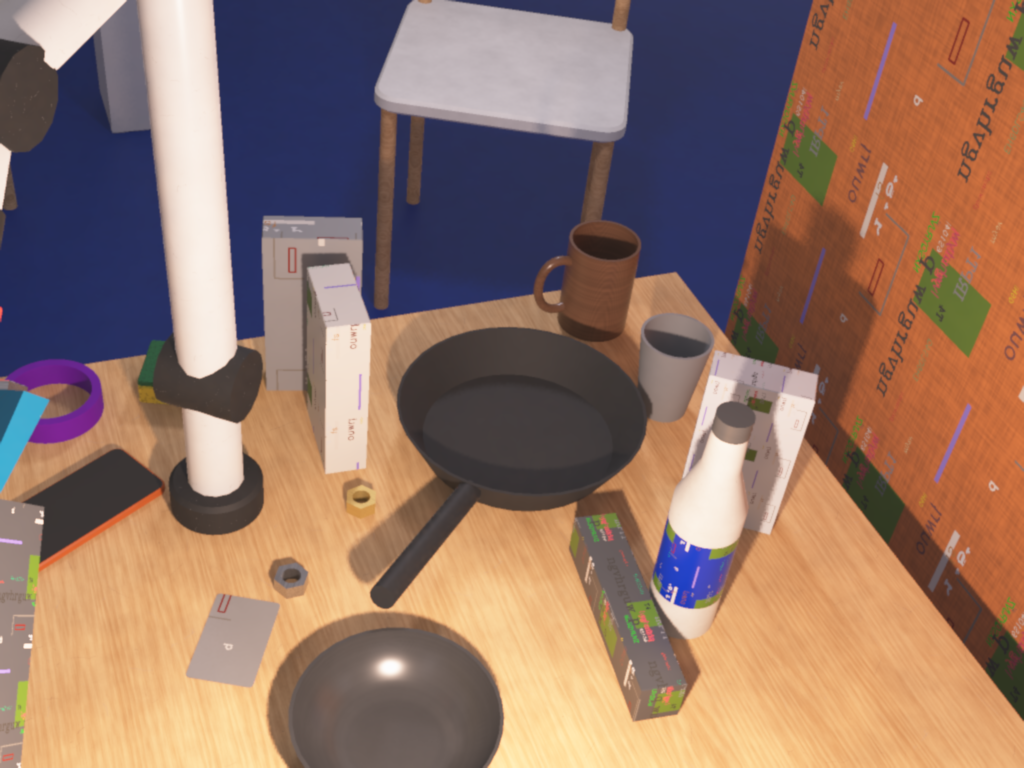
<question>What is the longest dimension of the box at (x=626, y=618) in centimetres?</question>
<answer>18.8 cm</answer>
<question>Estimate, in the real 3D scene, the distance from the card at (x=233, y=640) to the roll of tape at (x=68, y=376). Give it in centimetres.</question>
<answer>35.8 cm</answer>
<question>Which is nearer in depth, the box at (x=626, y=618) or the roll of tape at (x=68, y=376)?</question>
<answer>the box</answer>
<question>Ignore everything else; how wide is the box at (x=626, y=618) in centimetres?</question>
<answer>5.1 cm</answer>
<question>What gripper opening do I need for the card at (x=233, y=640) in centimetres?</question>
<answer>5.4 cm</answer>
<question>Guess how far the card at (x=233, y=640) is from the lens. Give it in centimetres.</question>
<answer>104.4 cm</answer>
<question>Give the depth of the pan at (x=511, y=429) relative to the camera. Give it in centimetres.</question>
<answer>126.2 cm</answer>
